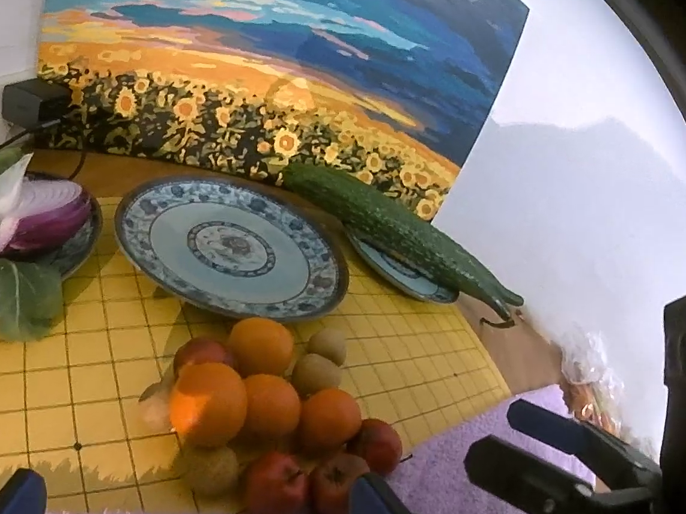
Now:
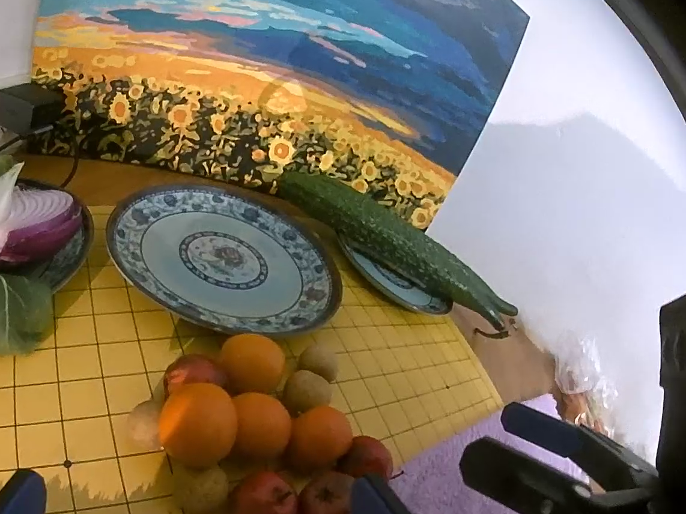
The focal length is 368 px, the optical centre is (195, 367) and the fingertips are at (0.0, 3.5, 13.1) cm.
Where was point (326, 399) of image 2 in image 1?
[335, 381]
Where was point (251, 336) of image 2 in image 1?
[259, 321]
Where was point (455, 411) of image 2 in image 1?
[463, 398]
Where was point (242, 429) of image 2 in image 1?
[251, 409]
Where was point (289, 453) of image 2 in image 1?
[299, 433]
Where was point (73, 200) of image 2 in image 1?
[82, 190]
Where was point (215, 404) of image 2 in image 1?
[225, 386]
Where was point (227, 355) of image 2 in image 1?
[236, 339]
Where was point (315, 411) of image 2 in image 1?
[324, 393]
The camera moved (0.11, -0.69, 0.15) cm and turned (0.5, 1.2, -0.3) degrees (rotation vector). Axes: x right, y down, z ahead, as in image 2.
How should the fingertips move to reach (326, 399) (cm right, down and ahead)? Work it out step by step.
Match in image 1: (335, 381)
Lens distortion: small
Without the rotation = (335, 381) rotated by (-0.5, -1.2, 0.3) degrees = (326, 385)
Disparity in y = 385 − 399 = -14 px
Pixels from centre = 385 − 367 = 18 px
Depth = (focal length × move down − pixels from centre × move ahead) / disparity = (368 × (-0.69) − 18 × 0.15) / (-14) = (-253.92 − 2.7) / (-14) = -256.62 / (-14) = 18.3 cm
Right of the camera ≈ 6.9 cm
Down from the camera ≈ 1.6 cm
Offset = (right, down, depth) − fingertips = (6.9, 1.6, 18.3) − (0.0, 3.5, 13.1) = (6.9, -1.9, 5.2) cm
Would the fingertips close on that exact spot? no
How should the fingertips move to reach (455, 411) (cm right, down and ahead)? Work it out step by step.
Match in image 1: (463, 398)
Lens distortion: too large to triangulate
Depth ≈ 24.1 cm
Right of the camera ≈ 21.0 cm
Down from the camera ≈ 3.5 cm
Offset = (right, down, depth) − fingertips = (21.0, 3.5, 24.1) − (0.0, 3.5, 13.1) = (21.0, 0.0, 11.0) cm
Would the fingertips close on that exact spot? no
